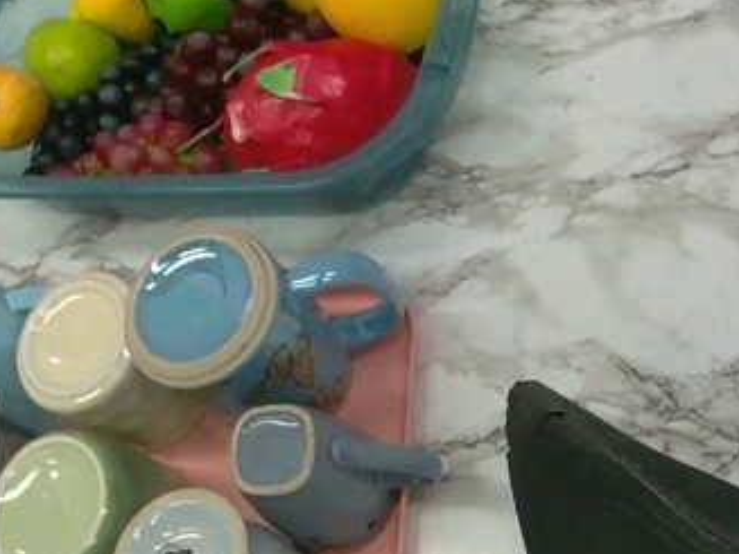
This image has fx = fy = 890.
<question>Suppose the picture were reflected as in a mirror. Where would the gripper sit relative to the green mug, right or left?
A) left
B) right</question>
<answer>A) left</answer>
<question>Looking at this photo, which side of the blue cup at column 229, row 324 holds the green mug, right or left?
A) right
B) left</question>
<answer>B) left</answer>
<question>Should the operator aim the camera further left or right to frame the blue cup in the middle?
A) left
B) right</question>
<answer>A) left</answer>
